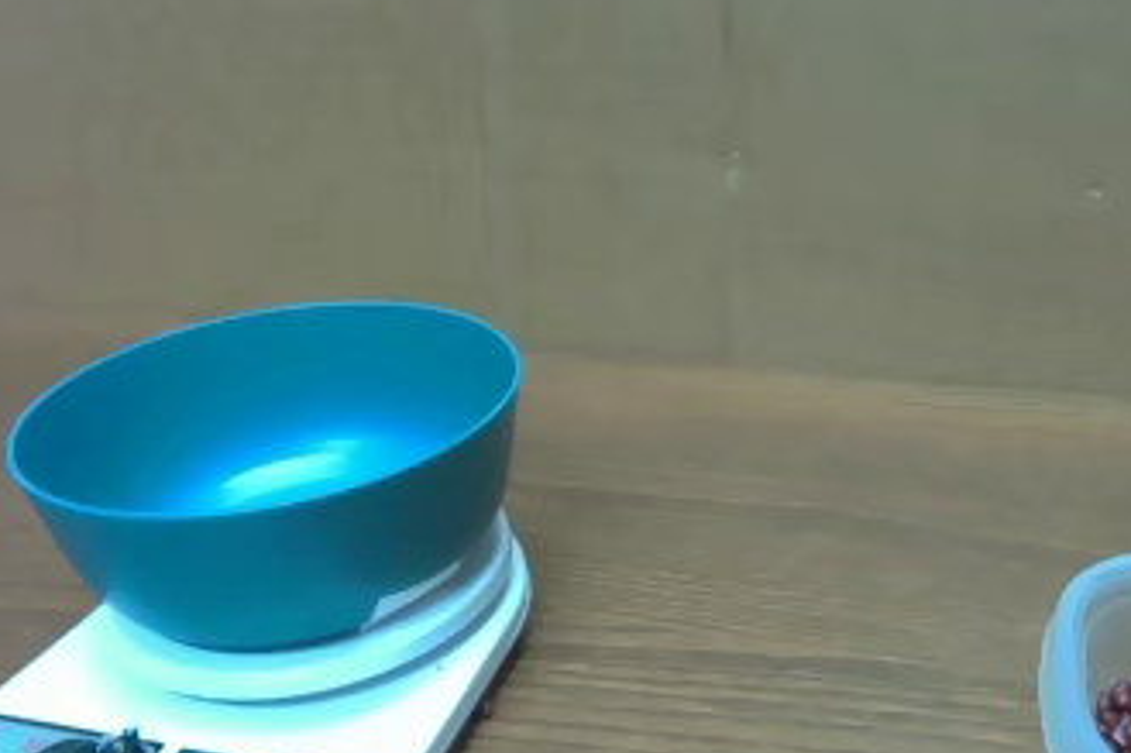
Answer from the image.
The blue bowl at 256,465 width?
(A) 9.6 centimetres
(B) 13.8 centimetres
B

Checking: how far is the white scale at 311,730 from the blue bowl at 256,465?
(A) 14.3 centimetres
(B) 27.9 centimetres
A

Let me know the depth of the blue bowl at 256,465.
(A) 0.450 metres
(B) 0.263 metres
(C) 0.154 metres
A

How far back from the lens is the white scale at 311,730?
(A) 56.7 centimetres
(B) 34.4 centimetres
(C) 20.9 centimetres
B

